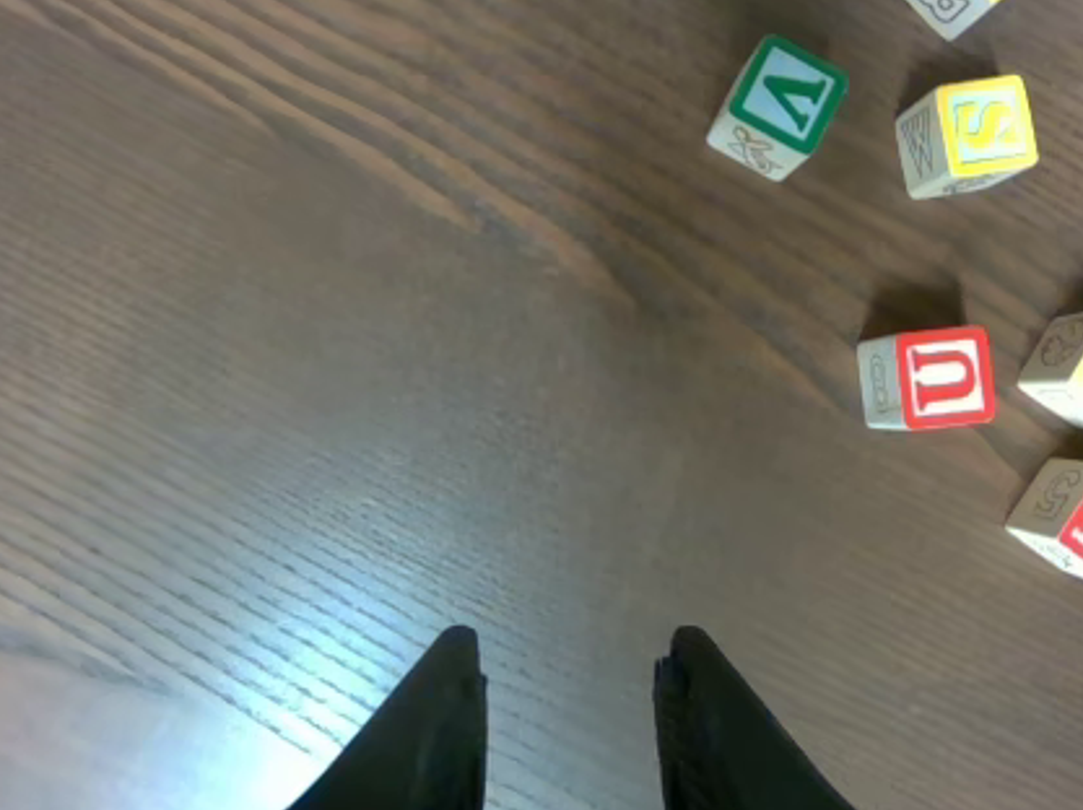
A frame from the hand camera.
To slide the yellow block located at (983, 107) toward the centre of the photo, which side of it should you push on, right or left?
Right
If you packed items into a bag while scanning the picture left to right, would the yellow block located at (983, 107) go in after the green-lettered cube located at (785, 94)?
Yes
